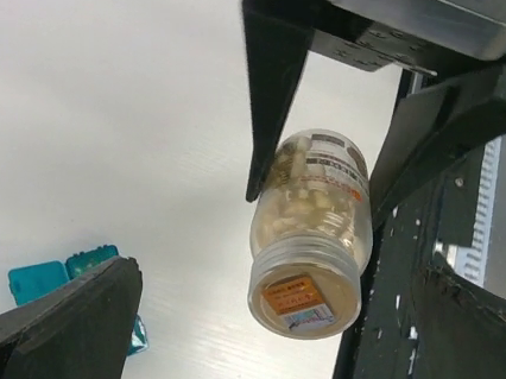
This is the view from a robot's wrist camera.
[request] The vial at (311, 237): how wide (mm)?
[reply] roughly 49 millimeters
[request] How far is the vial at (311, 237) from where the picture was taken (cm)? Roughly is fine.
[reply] 16 centimeters, roughly.
